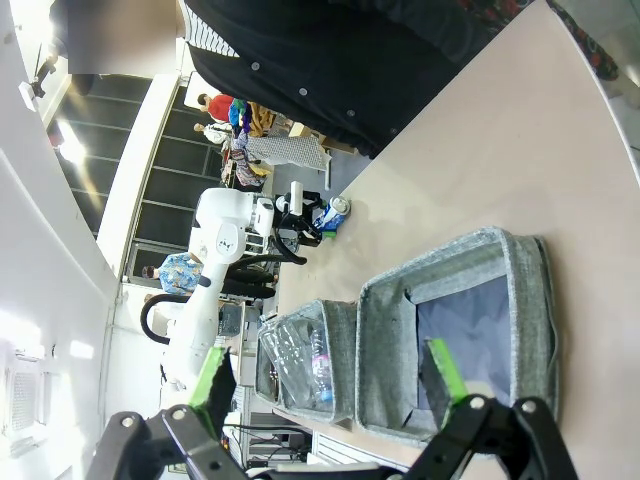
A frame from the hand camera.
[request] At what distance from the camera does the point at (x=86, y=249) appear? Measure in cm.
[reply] 378.7 centimetres
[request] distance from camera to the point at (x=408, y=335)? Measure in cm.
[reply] 52.9 centimetres
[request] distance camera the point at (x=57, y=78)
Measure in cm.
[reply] 382.0 centimetres
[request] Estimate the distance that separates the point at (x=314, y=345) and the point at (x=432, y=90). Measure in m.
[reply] 0.588 metres
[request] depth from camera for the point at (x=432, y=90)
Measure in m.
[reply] 0.629 metres
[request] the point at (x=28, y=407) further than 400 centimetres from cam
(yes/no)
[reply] no
